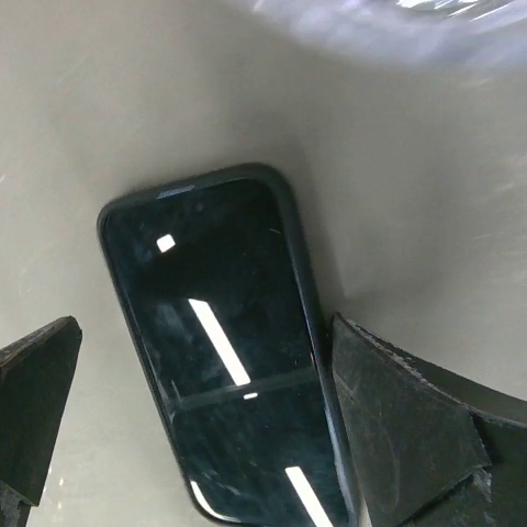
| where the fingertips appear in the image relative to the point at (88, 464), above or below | above |
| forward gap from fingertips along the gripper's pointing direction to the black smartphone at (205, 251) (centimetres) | 2 |
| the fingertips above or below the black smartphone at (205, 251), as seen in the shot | below |
